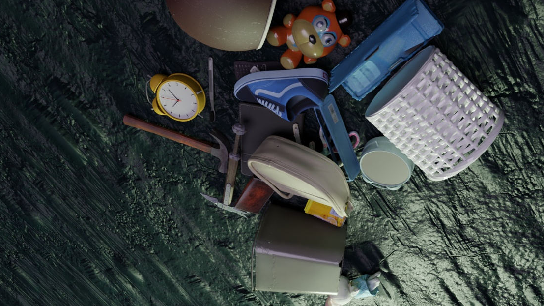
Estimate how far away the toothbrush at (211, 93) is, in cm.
108.8
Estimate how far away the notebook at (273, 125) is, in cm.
111.3
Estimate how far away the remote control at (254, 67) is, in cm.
102.5
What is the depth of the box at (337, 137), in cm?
102.8
